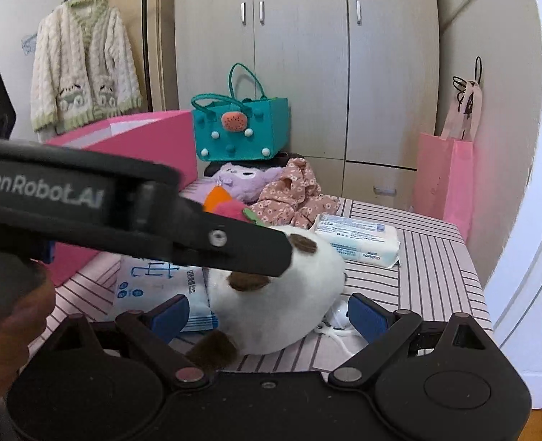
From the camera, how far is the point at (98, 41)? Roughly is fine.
83 cm

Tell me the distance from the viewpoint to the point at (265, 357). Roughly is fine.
15 cm

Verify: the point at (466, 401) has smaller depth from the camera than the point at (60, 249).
yep

